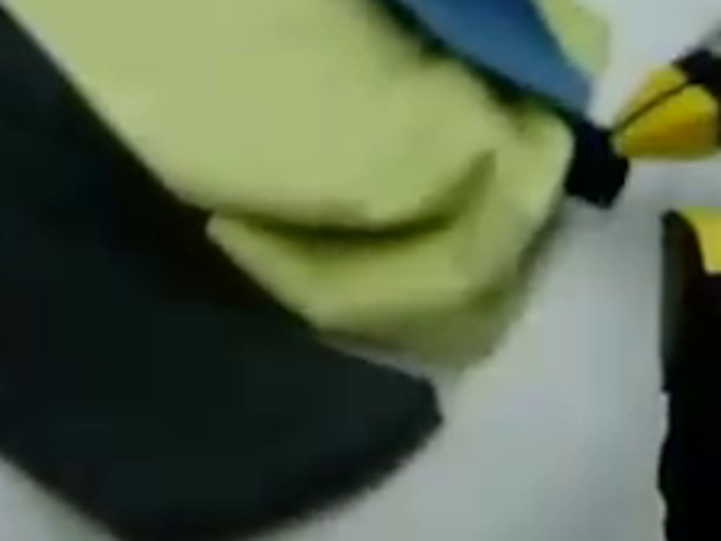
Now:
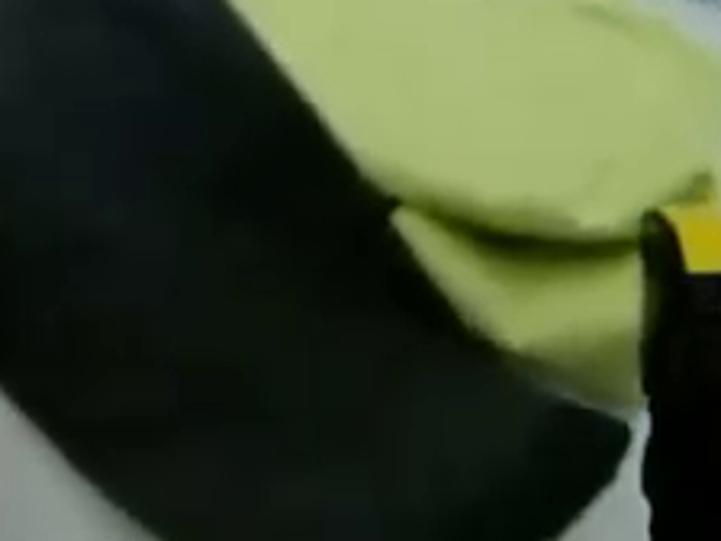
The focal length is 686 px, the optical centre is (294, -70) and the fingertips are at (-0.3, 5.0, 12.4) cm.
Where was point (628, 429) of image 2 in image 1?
[431, 385]
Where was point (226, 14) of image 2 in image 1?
[65, 70]
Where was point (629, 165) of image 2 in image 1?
[420, 157]
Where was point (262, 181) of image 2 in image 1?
[97, 206]
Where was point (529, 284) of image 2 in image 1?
[333, 268]
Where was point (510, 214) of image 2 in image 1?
[308, 211]
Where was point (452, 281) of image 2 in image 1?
[263, 271]
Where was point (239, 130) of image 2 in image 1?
[77, 164]
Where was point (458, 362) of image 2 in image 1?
[278, 336]
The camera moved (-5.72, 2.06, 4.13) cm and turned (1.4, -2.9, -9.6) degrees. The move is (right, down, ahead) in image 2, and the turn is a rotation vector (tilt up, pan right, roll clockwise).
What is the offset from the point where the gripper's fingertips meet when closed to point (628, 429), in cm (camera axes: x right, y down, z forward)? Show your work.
In image 1: (431, 385)
Lens distortion: too large to triangulate
Depth by eye: about 11.9 cm
Right of the camera: about 8.2 cm
Down from the camera: about 12.2 cm
From the fingertips = (right, down, depth) - fingertips = (8.2, 12.2, 11.9) - (-0.3, 5.0, 12.4) = (8.5, 7.2, -0.5) cm
Between the fingers? no
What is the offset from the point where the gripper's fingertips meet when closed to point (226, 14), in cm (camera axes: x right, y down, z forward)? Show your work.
In image 1: (65, 70)
Lens distortion: too large to triangulate
Depth by eye: about 19.3 cm
Right of the camera = (x - centre x) * depth / focal length = (226 - 294) * 19.3 / 686 = -1.9 cm
Down from the camera = (y - centre y) * depth / focal length = (14 - (-70)) * 19.3 / 686 = 2.4 cm
From the fingertips = (right, down, depth) - fingertips = (-1.9, 2.4, 19.3) - (-0.3, 5.0, 12.4) = (-1.6, -2.6, 6.9) cm
Between the fingers? no
